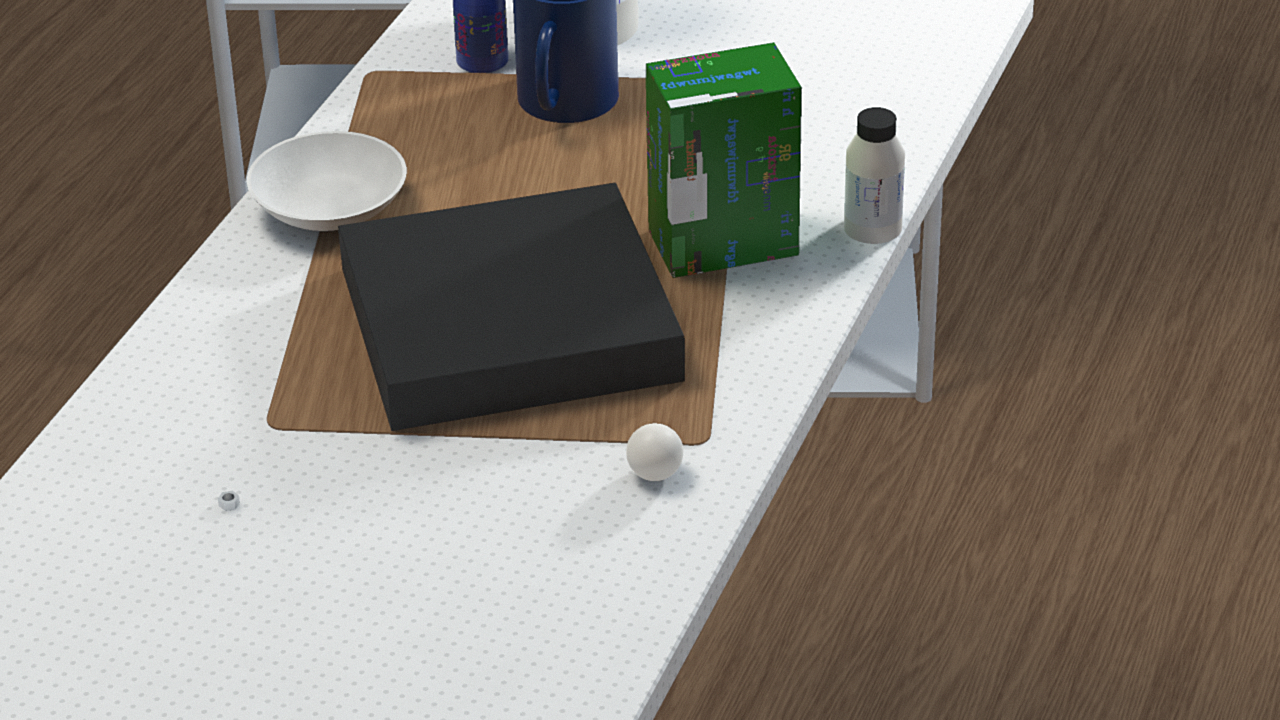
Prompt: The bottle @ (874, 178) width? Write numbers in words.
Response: Four centimetres.

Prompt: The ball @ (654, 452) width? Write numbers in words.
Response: Four centimetres.

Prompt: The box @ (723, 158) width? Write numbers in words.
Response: Twelve centimetres.

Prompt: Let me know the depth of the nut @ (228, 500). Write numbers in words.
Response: Two hundred ten centimetres.

